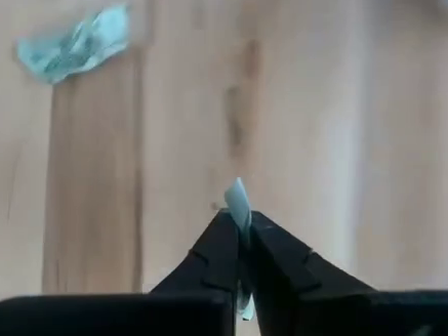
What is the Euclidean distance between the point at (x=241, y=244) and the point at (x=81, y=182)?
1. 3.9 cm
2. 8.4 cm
2. 8.4 cm
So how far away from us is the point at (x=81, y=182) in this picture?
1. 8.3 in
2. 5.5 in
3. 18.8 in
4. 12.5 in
2. 5.5 in
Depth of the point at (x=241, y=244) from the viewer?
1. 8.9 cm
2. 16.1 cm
1. 8.9 cm
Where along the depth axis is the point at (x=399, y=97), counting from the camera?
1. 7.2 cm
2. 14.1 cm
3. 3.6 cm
2. 14.1 cm
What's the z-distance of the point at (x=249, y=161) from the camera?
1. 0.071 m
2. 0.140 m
2. 0.140 m
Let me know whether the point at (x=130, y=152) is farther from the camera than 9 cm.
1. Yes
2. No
1. Yes
